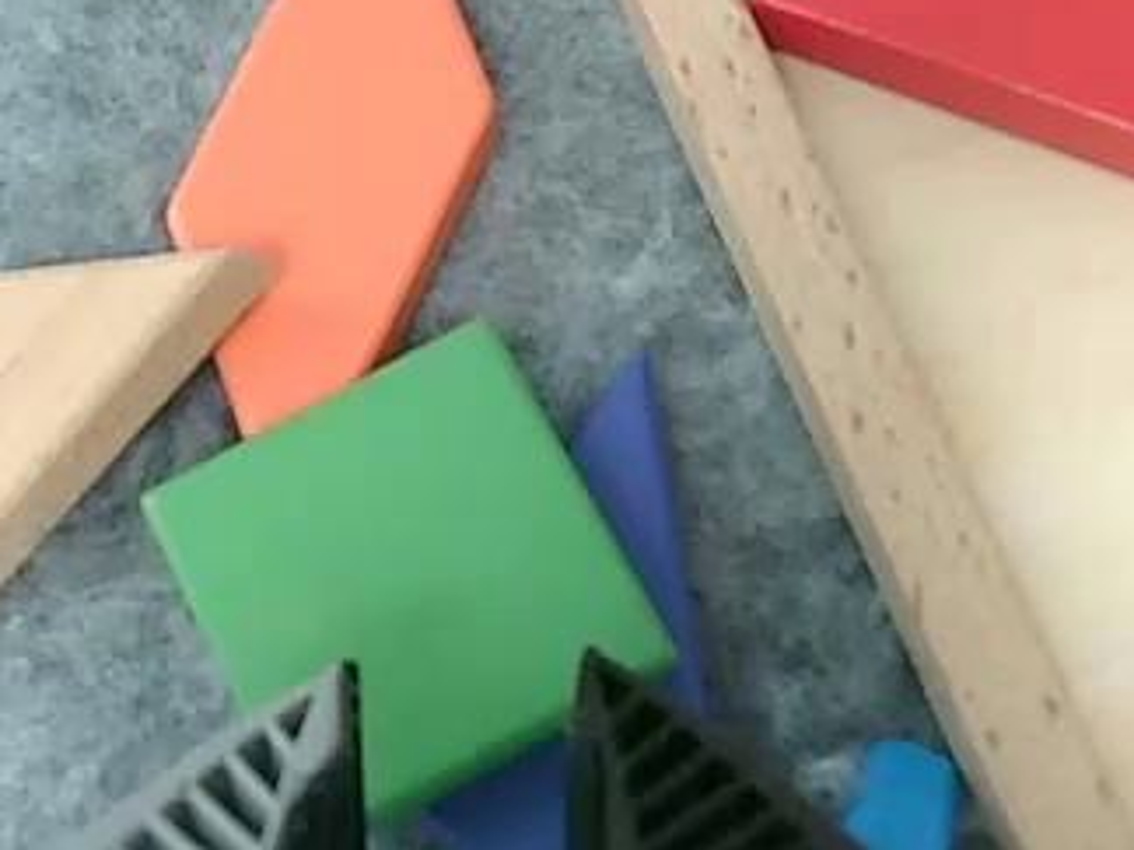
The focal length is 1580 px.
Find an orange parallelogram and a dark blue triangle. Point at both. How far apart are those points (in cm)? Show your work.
Orange parallelogram: pixel (341, 127), depth ≈ 15.7 cm
Dark blue triangle: pixel (628, 501), depth ≈ 14.7 cm
Offset in the image plane ≈ 4.7 cm
Depth offset = 15.7 - 14.7 = 1.0 cm
Straight-line distance = √(offset in the image plane² + depth offset²) = √(4.7² + 1.0²) = 4.8 cm
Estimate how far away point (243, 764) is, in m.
0.111
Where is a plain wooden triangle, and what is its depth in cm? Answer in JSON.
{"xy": [43, 400], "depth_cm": 15.3}
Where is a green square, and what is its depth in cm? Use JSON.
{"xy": [400, 554], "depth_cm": 13.7}
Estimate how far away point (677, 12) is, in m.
0.157
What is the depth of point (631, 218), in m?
0.161
